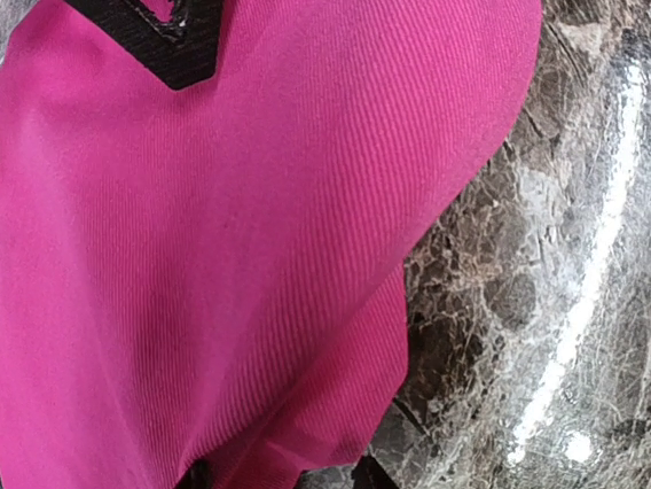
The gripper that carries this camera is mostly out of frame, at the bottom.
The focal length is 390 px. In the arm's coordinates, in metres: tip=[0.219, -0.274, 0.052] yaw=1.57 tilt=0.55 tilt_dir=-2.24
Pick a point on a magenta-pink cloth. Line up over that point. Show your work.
Magenta-pink cloth: pixel (196, 248)
Going straight down, the gripper lands at: (308, 446)
Gap right in the image ≈ -0.039 m
Gap up in the image ≈ 0.058 m
Image right, in the arm's axes = (cos(yaw), sin(yaw)) = (cos(1.57), sin(1.57)) = (0.001, 1.000)
Image up, in the arm's axes = (-sin(yaw), cos(yaw)) = (-1.000, 0.001)
Move = gap right * image right + gap up * image up = -0.039 * (0.001, 1.000) + 0.058 * (-1.000, 0.001) = (-0.058, -0.039) m
Target = tip + move = (0.219, -0.274) + (-0.058, -0.039) = (0.161, -0.313) m
Length of the move = sqrt((-0.058)^2 + (-0.039)^2) = 0.070 m
Already lined up (within 0.02 m)? 0.070 >= 0.02, so no
